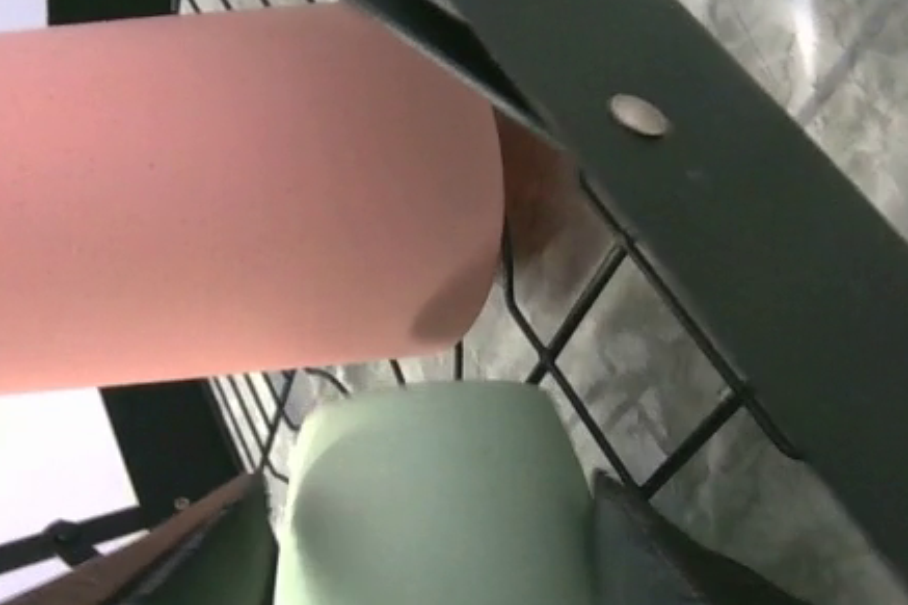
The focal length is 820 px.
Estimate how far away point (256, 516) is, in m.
0.143
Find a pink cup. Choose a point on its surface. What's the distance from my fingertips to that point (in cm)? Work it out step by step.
Where the fingertips would meet: at (425, 496), depth ≈ 14.9 cm
Pink cup: at (150, 200), depth ≈ 14.2 cm
Ahead = object depth − fingertip depth = 14.2 − 14.9 = -0.7 cm
Right of the fingertips ≈ -4.8 cm
Down from the fingertips ≈ -5.2 cm
Straight-line distance = √(ahead² + right² + down²) = √((-0.7)² + (-4.8)² + (-5.2)²) = 7.1 cm
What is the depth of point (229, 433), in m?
0.383
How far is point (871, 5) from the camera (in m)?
0.131
